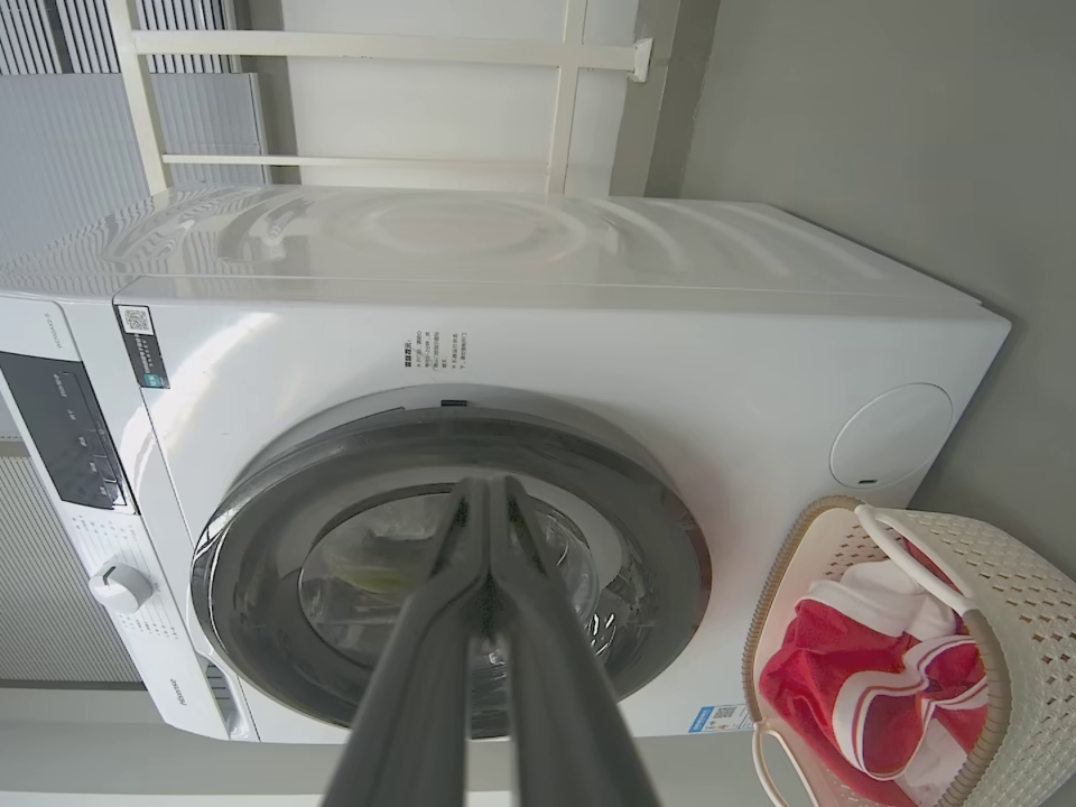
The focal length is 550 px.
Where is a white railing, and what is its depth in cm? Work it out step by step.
Position in the image: (568, 54)
Edges: (128, 96), (575, 96)
Apparent size = 575 - 128 = 447 px
True size ≈ 73.1 cm
Depth = focal length * true size / apparent size = 550 * 73.1 / 447 = 89.9 cm
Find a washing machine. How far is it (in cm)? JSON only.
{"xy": [285, 354], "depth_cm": 38.2}
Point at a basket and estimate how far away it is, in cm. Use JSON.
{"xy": [1057, 654], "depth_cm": 30.4}
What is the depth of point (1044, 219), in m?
0.369
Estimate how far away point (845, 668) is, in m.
0.395
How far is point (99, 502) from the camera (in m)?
0.477
